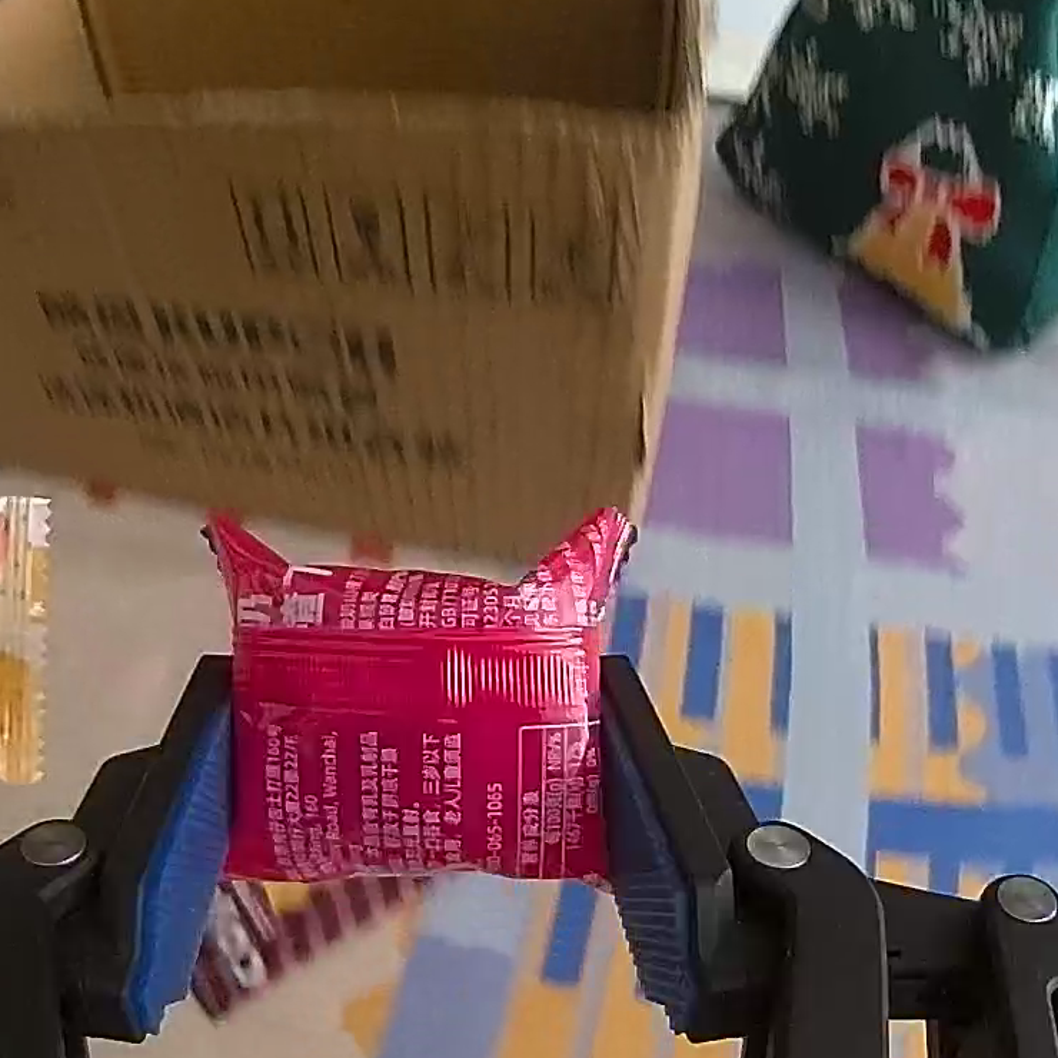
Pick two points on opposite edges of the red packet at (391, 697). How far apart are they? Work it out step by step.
True size ≈ 4.2 cm
Opposite edges: (234, 701), (598, 694)
Size in the image = √((598 − 234)² + (701 − 694)²) = 364 px
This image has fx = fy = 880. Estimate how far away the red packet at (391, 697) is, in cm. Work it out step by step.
Distance = focal length × true size / size in the image = 880 × 4.2 / 364 = 10.2 cm
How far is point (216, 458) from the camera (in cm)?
25.9
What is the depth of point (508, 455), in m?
0.223
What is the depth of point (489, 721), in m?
0.093
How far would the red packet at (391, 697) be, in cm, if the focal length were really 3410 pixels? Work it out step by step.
Distance = focal length × true size / size in the image = 3410 × 4.2 / 364 = 39.3 cm
